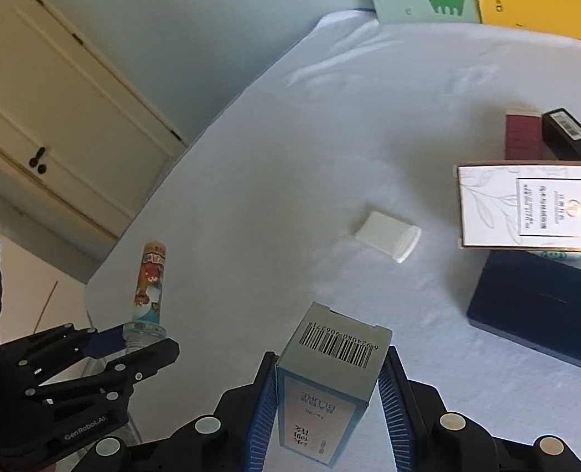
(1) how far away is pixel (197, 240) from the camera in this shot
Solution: About 14.1 inches
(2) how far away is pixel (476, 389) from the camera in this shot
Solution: About 5.9 inches
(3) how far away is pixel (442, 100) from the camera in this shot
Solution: About 11.2 inches
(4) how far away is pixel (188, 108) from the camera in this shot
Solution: About 60.3 inches
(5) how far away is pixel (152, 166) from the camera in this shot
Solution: About 76.4 inches
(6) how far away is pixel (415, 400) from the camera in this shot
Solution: About 3.1 inches
